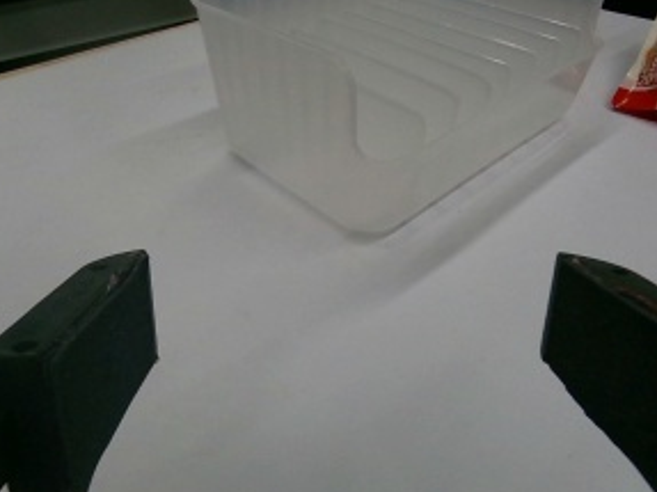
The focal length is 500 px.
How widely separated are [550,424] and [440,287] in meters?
0.07

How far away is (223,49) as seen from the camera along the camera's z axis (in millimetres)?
251

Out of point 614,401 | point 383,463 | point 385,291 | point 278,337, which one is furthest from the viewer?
point 385,291

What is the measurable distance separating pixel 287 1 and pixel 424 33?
89 mm

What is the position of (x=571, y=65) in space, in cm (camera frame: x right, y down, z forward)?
(14.6, -10.9, 30.6)

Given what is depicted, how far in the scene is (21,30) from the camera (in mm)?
1463

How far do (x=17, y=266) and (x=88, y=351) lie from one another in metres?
0.20

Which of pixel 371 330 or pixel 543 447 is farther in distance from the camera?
pixel 371 330

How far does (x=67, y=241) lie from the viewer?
0.25 meters

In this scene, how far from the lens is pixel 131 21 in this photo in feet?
5.52

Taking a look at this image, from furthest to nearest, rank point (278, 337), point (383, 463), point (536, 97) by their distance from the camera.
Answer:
point (536, 97), point (278, 337), point (383, 463)

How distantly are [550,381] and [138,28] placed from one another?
1876 mm

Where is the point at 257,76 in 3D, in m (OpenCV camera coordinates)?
(-0.035, -0.083, 0.242)

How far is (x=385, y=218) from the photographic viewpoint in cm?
24.7

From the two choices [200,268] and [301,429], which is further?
[200,268]

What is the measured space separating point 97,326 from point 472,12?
1.173ft

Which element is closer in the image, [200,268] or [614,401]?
[614,401]

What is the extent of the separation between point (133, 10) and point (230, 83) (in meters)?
1.69

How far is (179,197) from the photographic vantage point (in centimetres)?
27.7

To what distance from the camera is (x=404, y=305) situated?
22.6cm

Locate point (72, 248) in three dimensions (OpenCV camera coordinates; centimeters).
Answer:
(-13.0, 0.1, 24.4)

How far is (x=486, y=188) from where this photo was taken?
11.57 inches

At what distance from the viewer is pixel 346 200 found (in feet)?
0.80
